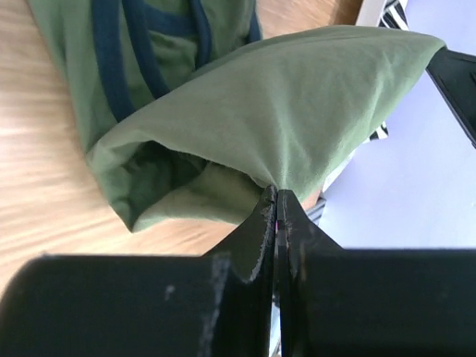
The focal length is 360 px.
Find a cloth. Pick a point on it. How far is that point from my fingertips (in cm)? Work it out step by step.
Where the fingertips would meet: pixel (278, 188), depth ≈ 14.9 cm
Cloth: pixel (247, 113), depth ≈ 20.0 cm
Forward = object depth − fingertip depth = 20.0 − 14.9 = 5.1 cm
Right of the fingertips ≈ -1.8 cm
Down from the fingertips ≈ -3.5 cm
Total distance = √(forward² + right² + down²) = √(5.1² + (-1.8)² + (-3.5)²) = 6.4 cm
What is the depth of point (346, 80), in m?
0.23
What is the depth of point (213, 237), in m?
0.50
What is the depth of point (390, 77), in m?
0.24
